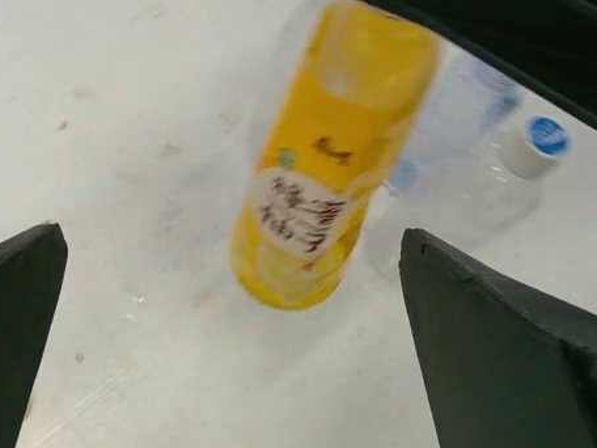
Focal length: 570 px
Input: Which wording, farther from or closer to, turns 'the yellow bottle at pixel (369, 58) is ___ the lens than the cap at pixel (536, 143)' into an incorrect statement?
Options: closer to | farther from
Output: farther from
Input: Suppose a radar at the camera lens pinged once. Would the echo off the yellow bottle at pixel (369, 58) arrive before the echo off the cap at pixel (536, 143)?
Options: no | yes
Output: yes
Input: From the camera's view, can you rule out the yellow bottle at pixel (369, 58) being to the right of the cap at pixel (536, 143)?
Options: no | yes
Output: yes
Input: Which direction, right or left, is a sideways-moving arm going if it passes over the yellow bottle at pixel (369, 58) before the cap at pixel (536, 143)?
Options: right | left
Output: right
